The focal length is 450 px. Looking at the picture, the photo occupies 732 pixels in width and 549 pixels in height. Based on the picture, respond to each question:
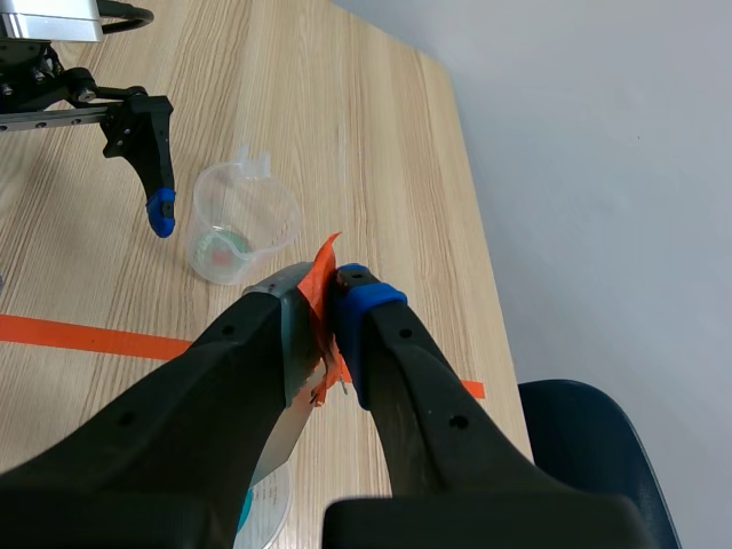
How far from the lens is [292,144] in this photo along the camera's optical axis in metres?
0.576

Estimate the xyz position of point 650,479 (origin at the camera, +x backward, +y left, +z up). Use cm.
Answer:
(-51.6, -32.4, -24.4)

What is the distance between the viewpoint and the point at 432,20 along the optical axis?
849 mm

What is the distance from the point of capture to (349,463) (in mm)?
420

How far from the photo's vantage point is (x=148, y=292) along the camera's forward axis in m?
0.396

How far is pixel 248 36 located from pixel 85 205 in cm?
36.7

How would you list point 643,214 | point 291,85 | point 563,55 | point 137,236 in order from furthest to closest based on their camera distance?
point 643,214 > point 563,55 > point 291,85 > point 137,236

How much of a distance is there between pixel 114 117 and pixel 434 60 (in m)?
0.739

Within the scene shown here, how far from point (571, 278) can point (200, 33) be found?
88.5 cm

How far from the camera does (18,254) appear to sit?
1.171 ft

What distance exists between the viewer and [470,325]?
0.592 m

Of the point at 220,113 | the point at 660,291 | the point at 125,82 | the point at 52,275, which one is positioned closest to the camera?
the point at 52,275

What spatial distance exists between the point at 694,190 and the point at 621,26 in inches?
12.61

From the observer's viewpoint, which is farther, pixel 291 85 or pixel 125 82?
pixel 291 85

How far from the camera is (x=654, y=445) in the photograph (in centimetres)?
119.8

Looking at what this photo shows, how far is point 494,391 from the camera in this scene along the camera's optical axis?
1.834 feet

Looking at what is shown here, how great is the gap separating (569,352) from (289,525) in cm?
98.3

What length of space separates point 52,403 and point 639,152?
36.67 inches

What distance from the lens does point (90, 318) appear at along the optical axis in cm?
36.2

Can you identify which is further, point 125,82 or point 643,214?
point 643,214

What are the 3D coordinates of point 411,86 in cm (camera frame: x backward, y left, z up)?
(-79.6, -6.8, 33.1)

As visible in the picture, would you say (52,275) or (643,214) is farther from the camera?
(643,214)

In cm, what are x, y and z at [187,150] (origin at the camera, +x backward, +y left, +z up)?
(-48.9, 20.4, 13.3)
